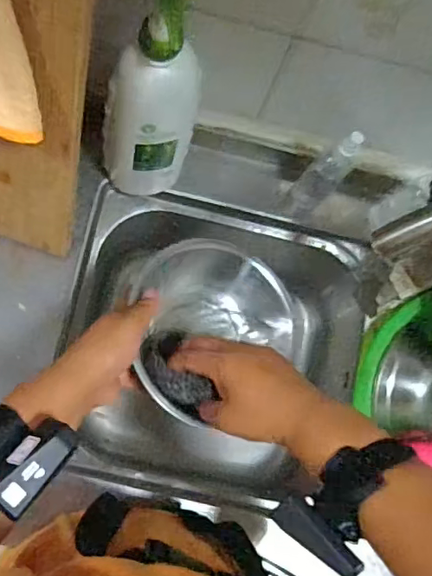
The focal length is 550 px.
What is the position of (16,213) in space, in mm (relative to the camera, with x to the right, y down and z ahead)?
(-224, -80, 609)

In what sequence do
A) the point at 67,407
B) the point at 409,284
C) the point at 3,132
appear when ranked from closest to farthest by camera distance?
the point at 67,407 → the point at 3,132 → the point at 409,284

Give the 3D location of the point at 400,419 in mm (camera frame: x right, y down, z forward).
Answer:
(226, 170, 709)

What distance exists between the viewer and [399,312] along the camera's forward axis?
0.720 metres

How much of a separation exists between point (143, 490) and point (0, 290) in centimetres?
28.8

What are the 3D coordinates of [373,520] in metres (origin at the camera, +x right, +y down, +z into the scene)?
(0.103, 0.156, 0.367)

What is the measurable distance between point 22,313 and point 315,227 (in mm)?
385

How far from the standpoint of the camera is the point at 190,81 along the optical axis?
0.541 metres

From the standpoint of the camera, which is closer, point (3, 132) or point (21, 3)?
point (21, 3)

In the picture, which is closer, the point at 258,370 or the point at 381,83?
the point at 258,370

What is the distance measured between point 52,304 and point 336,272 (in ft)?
1.349

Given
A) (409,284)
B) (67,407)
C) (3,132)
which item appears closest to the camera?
(67,407)

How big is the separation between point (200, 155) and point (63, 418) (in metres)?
0.416

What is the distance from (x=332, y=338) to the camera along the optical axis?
834mm

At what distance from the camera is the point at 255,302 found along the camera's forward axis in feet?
1.925

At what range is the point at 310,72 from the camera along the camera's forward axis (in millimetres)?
685

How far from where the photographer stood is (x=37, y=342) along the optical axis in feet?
2.044

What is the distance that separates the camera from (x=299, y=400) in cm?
42.8

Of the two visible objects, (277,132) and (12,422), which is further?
(277,132)

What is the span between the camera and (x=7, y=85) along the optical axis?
46.6 centimetres

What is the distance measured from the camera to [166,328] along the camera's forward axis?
1.762ft

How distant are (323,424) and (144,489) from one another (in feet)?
0.945

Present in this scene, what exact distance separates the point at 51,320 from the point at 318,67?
41.7 centimetres
